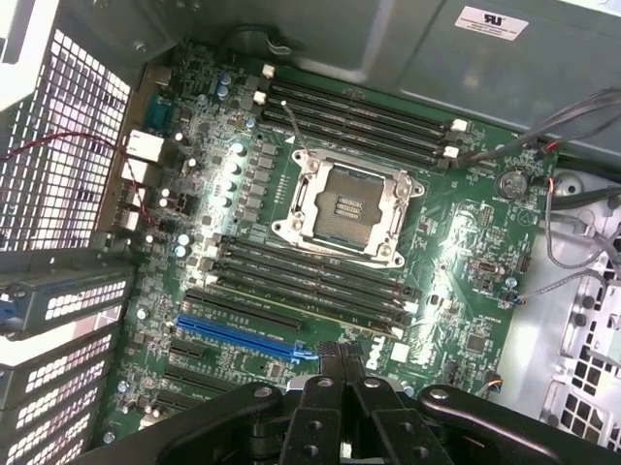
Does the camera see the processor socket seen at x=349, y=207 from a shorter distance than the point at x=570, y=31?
No.
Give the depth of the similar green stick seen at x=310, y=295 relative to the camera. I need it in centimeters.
Around 28.9 centimeters.
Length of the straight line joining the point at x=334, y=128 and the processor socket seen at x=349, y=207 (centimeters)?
Around 6.1 centimeters.
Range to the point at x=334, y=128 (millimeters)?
Around 287 millimeters.
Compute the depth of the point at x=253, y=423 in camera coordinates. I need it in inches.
Around 3.7 inches.
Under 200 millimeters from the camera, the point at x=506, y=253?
No.
